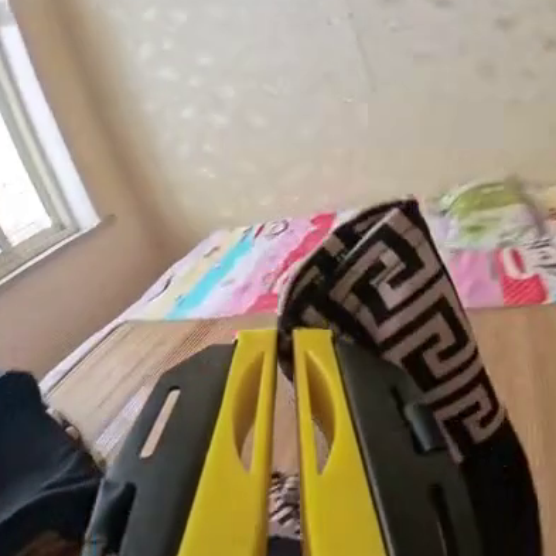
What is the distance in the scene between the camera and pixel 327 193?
1.77 meters

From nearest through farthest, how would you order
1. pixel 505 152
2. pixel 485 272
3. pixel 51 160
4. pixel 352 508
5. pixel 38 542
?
pixel 352 508 → pixel 38 542 → pixel 485 272 → pixel 505 152 → pixel 51 160

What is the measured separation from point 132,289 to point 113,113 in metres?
1.01

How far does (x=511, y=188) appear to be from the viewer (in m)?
1.24

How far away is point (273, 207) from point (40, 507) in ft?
5.30

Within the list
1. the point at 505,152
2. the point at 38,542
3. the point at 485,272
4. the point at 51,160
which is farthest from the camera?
the point at 51,160

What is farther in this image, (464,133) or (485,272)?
(464,133)

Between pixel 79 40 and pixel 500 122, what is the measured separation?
7.136 feet

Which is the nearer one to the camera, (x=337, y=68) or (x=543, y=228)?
(x=543, y=228)

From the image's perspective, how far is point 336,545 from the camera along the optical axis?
0.186 ft

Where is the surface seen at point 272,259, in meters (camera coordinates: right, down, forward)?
(-0.023, -0.070, 1.516)

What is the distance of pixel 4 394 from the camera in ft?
2.33

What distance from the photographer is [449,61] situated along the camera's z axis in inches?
51.13

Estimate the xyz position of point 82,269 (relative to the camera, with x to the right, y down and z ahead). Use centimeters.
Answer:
(-101.7, -6.7, 193.7)

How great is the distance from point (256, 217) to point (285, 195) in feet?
0.65

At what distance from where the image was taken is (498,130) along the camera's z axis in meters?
1.33

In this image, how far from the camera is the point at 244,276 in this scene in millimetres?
1467

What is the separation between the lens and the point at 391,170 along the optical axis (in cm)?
159.3

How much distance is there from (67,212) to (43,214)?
0.468 ft

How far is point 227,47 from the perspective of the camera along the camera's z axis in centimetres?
163.8

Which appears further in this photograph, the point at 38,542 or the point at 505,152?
the point at 505,152

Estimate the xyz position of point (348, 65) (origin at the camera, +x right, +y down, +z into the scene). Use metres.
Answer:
(0.275, -0.851, 1.470)

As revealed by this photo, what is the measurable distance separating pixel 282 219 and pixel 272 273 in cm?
57.4
